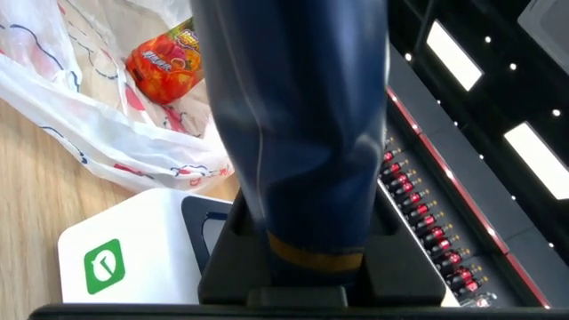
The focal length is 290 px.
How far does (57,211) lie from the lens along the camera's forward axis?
0.15m

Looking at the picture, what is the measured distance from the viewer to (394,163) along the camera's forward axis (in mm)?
2032

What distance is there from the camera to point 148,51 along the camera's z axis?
297 mm

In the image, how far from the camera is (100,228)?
0.13 m

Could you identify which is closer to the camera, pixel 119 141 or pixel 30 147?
pixel 30 147

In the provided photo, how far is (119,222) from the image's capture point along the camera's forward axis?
0.13 metres

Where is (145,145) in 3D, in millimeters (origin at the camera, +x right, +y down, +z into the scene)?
(-103, -10, 214)

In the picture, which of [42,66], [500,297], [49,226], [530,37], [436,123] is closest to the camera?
[49,226]

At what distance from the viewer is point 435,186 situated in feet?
6.48

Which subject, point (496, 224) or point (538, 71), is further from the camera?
point (538, 71)

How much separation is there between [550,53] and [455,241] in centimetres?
206.0

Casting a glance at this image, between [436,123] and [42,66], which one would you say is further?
[436,123]

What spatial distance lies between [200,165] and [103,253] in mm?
130

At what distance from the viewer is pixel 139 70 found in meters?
0.30

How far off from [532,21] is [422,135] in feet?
5.64

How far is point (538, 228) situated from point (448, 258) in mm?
746

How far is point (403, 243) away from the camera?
0.08m

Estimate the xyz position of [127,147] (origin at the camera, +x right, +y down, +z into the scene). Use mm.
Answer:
(-107, -8, 198)

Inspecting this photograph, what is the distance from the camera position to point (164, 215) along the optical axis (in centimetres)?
13.1

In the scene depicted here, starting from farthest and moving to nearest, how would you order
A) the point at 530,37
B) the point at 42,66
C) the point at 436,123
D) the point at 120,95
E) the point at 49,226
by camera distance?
the point at 530,37, the point at 436,123, the point at 120,95, the point at 42,66, the point at 49,226

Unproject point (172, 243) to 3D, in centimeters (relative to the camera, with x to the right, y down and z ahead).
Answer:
(-4.8, 3.6, 12.5)

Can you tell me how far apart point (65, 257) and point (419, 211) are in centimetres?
204.7

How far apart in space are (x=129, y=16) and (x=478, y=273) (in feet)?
7.09
